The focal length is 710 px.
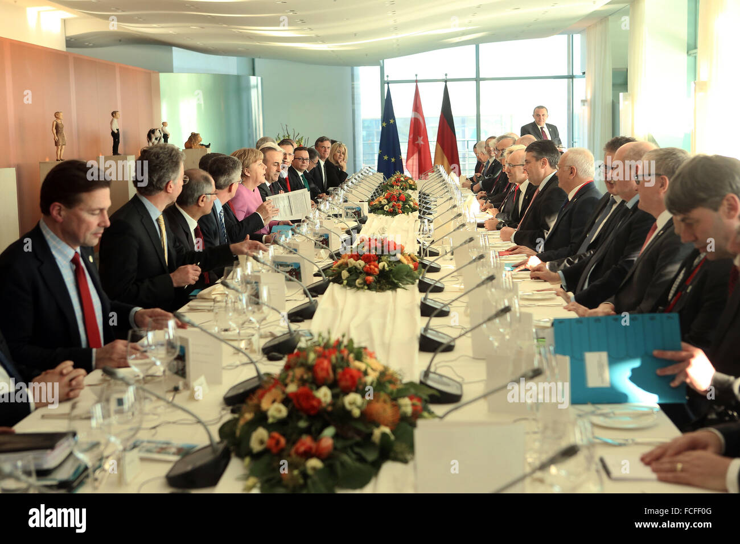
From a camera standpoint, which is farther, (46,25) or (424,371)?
(46,25)

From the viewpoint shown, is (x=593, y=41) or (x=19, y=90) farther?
(x=593, y=41)

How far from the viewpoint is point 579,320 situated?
195 centimetres

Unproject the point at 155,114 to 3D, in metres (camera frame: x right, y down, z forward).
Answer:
(-4.45, -3.26, 14.63)

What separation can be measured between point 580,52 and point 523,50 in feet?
4.15

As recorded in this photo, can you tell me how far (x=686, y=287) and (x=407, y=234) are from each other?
3.22 meters

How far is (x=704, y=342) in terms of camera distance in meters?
2.44

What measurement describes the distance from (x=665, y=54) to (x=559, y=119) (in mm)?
5467

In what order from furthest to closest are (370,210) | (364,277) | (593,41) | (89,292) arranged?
(593,41)
(370,210)
(364,277)
(89,292)

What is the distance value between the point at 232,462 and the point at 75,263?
1.35 metres

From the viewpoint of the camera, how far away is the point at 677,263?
2850mm

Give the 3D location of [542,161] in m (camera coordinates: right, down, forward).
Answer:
(1.40, -0.89, 5.73)

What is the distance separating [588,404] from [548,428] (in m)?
0.53

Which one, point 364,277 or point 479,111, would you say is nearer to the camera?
point 364,277

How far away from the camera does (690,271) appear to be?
2.57m

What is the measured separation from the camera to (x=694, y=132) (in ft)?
26.3

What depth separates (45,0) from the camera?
10039mm

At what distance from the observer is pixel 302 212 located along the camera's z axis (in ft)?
18.4

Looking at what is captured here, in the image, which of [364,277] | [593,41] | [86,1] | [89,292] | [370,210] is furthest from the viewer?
[593,41]

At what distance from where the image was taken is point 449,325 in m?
2.82

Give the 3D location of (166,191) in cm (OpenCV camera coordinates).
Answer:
(-102, -40, 354)

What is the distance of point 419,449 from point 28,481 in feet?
2.37

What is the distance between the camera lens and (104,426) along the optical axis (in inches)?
58.1
